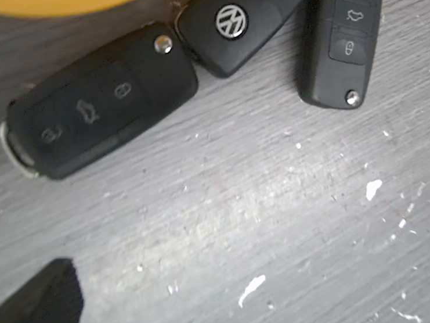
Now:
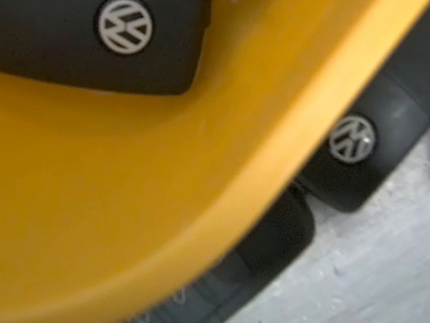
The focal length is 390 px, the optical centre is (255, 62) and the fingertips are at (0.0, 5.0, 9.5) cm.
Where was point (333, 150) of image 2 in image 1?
[218, 26]
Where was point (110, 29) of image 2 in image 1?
out of view
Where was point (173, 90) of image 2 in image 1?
out of view
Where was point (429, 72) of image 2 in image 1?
out of view
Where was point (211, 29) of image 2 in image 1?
out of view
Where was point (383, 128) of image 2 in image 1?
[252, 17]
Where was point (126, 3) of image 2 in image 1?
out of view
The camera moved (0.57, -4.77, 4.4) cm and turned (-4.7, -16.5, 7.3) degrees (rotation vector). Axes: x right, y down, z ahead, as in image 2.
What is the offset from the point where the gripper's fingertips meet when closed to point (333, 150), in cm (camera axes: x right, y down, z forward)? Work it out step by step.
Same point in image 1: (218, 26)
Lens distortion: small
Corrected for the turn = (218, 26) rotated by (4.7, 16.5, -7.3) degrees = (325, -10)
Disparity in y = -10 − 150 = -160 px
Pixels from centre = -10 − 62 = -72 px
Depth = (focal length × move down − pixels from centre × move ahead) ÷ disparity = (390 × (-4.77) − (-72) × 4.4) ÷ (-160) = (-1860.3 − (-316.8)) ÷ (-160) = -1543.5 ÷ (-160) = 9.6 cm
Right of the camera ≈ 1.9 cm
Down from the camera ≈ 2.0 cm
Offset = (right, down, depth) − fingertips = (1.9, 2.0, 9.6) − (0.0, 5.0, 9.5) = (1.9, -3.0, 0.1) cm
Between the fingers? no
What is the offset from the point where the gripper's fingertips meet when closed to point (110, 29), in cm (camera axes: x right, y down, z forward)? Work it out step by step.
Same point in image 1: out of view, so can't triangulate
Depth by eye ≈ 9.1 cm
Right of the camera = (x − centre x) × depth ÷ focal length = (110 − 255) × 9.1 ÷ 390 = -3.4 cm
Down from the camera = (y − centre y) × depth ÷ focal length = (29 − 62) × 9.1 ÷ 390 = -0.8 cm
Offset = (right, down, depth) − fingertips = (-3.4, -0.8, 9.1) − (0.0, 5.0, 9.5) = (-3.4, -5.8, -0.4) cm
Between the fingers? no
